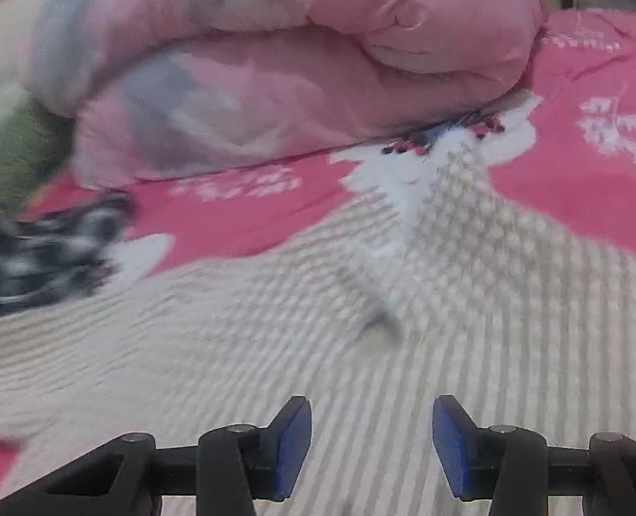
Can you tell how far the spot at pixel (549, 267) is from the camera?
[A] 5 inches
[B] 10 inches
B
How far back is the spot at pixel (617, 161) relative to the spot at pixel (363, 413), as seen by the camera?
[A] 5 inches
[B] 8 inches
A
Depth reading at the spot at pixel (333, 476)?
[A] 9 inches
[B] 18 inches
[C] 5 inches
A
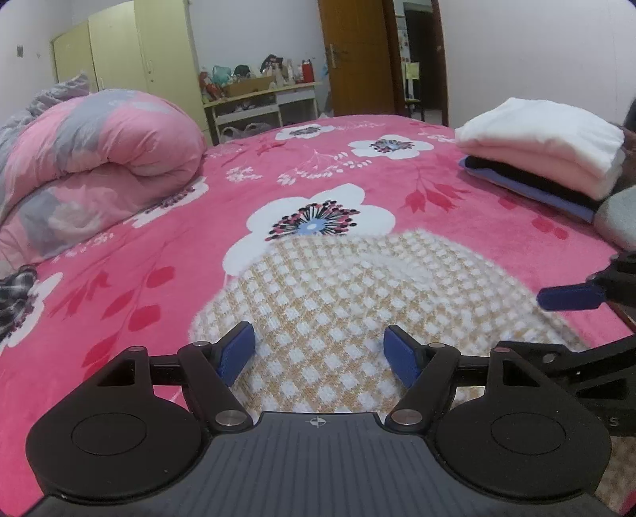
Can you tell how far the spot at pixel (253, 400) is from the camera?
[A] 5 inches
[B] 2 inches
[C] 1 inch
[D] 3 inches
A
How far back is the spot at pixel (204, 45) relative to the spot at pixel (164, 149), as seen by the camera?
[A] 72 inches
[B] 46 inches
B
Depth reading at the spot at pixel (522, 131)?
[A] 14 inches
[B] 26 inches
A
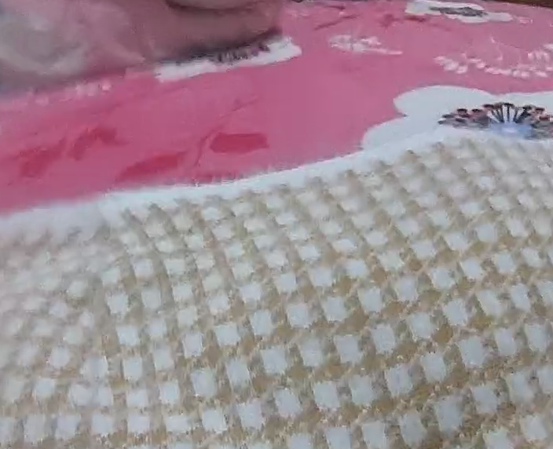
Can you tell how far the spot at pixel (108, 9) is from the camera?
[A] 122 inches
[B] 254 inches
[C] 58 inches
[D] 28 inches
D
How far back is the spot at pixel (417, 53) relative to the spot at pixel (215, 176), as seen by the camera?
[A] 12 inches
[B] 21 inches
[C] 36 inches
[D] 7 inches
A
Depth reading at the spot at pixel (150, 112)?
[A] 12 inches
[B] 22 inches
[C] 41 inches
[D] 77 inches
B
